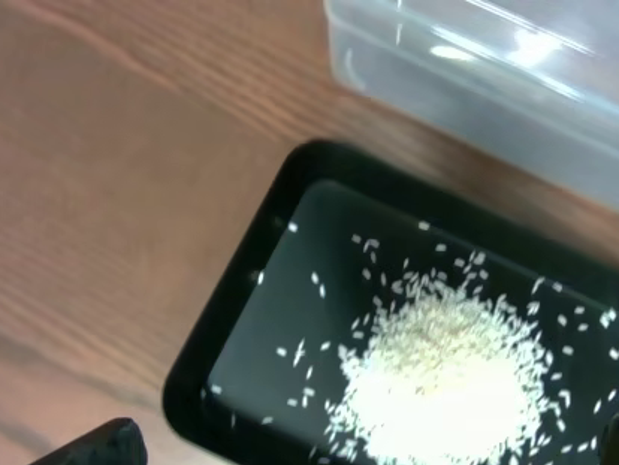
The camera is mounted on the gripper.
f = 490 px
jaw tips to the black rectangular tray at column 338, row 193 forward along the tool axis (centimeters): 24.1
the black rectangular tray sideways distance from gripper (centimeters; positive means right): -2.4
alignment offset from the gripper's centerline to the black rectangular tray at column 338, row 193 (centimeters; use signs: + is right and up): -2.4, -2.5
